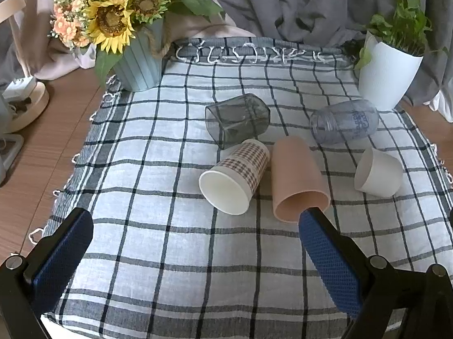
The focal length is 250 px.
depth of the plain white cup at (379, 171)
Give it in mm.

283 millimeters

depth of the pink cup at (300, 188)
Give it in mm.

269 millimeters

depth of the plaid-patterned paper cup at (229, 184)
Give it in mm.

295 millimeters

Measure the plaid-patterned paper cup at (229, 184) for me, longest side. Give it in mm.

105 millimeters

